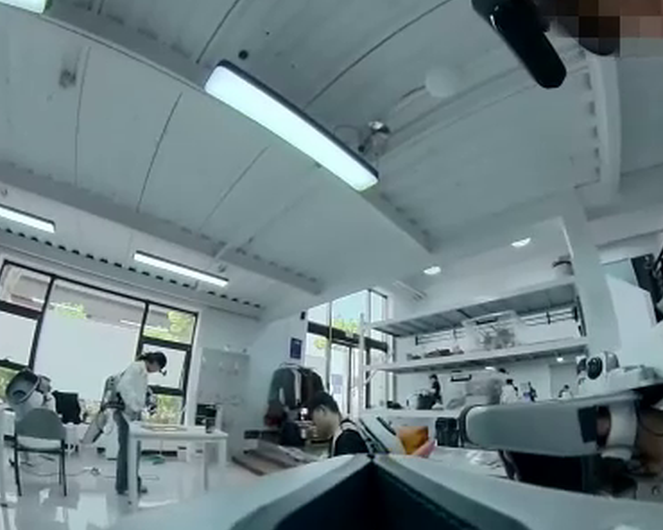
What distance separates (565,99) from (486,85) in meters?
0.584

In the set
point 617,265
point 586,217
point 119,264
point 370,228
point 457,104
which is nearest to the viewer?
point 457,104

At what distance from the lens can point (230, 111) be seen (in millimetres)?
1795

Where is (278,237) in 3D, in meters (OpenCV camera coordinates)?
(-0.635, -0.340, 3.312)

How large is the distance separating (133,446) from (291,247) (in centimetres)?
268.3

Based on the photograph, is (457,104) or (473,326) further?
(473,326)

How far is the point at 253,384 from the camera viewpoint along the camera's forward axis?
15.510ft

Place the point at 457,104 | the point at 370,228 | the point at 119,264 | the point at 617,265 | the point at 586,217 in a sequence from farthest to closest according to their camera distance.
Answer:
the point at 617,265, the point at 119,264, the point at 370,228, the point at 586,217, the point at 457,104

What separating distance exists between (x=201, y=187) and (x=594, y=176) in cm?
362.2

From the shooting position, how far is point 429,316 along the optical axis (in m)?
2.309

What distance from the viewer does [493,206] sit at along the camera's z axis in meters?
2.467

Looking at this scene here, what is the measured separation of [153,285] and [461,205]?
15.836 feet

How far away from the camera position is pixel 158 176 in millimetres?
2389

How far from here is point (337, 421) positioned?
63.90 inches

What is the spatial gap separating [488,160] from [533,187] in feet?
1.991

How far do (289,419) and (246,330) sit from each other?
6.493 feet

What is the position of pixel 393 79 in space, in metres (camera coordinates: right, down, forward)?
(0.352, -1.186, 1.577)

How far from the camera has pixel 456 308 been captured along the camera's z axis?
2092 mm

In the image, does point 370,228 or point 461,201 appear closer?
point 461,201

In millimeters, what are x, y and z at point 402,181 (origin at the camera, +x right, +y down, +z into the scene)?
(608, -753, 2358)

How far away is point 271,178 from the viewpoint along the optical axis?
96.41 inches

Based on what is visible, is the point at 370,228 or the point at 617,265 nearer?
the point at 370,228

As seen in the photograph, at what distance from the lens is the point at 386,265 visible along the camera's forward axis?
348.5 centimetres
